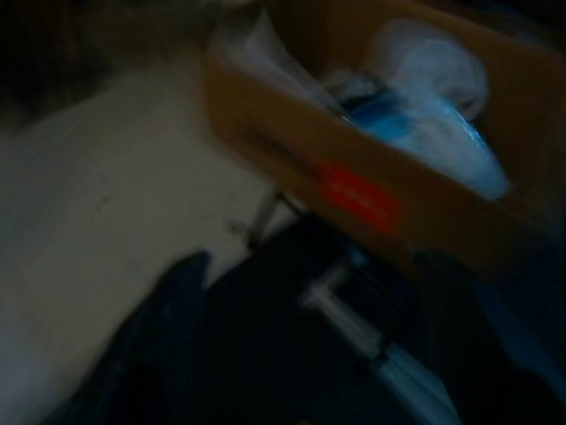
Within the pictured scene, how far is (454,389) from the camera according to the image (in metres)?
0.079

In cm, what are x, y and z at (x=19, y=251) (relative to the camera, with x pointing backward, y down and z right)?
(-83.9, 9.5, -62.2)

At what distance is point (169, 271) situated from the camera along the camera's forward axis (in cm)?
8.8

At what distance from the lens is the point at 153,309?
0.247 ft

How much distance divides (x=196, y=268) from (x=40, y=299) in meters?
0.956

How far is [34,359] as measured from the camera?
2.672ft

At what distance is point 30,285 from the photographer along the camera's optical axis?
0.847 m

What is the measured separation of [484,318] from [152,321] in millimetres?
67

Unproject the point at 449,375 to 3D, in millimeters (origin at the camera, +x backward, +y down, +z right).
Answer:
(-81, 37, 38)

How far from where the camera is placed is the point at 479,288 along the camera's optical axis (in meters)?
0.077

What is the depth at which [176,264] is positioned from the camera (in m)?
0.093

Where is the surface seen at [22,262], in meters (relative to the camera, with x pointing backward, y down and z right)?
(-0.841, 0.120, -0.615)

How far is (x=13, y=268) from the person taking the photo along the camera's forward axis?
83.6 centimetres

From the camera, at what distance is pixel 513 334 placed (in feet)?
0.224
